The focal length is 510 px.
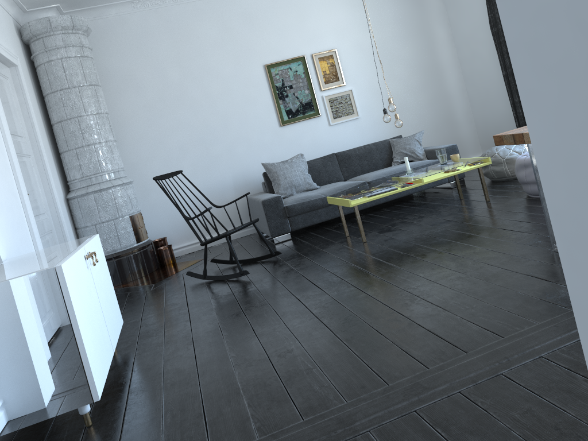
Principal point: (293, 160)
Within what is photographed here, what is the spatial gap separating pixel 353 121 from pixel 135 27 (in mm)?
2978

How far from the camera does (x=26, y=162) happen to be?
4.48 metres

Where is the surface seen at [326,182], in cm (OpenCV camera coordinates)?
(39, 27, 615)

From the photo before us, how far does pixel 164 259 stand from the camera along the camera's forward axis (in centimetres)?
574

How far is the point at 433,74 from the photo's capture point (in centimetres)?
704

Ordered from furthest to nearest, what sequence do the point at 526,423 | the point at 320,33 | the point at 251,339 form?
the point at 320,33 → the point at 251,339 → the point at 526,423

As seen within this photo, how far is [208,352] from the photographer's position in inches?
108

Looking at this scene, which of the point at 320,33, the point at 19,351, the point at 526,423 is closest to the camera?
the point at 526,423

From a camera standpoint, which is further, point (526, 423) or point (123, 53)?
point (123, 53)

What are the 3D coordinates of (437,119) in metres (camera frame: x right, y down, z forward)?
(1.99, -0.56, 7.04)

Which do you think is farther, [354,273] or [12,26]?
[12,26]

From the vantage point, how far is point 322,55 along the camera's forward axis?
21.8 feet

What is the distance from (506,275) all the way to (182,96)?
14.8 ft

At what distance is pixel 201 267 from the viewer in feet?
16.7

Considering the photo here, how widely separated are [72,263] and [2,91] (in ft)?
8.72

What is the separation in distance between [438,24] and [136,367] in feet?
19.7

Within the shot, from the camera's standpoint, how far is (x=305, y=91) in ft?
21.6

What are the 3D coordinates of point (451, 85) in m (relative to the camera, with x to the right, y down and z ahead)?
(2.21, -1.04, 7.10)

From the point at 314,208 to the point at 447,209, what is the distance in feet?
4.46

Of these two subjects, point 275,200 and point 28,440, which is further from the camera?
point 275,200

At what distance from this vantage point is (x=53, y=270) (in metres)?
2.16

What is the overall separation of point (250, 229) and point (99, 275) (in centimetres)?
343

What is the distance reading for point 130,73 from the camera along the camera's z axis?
6.06m
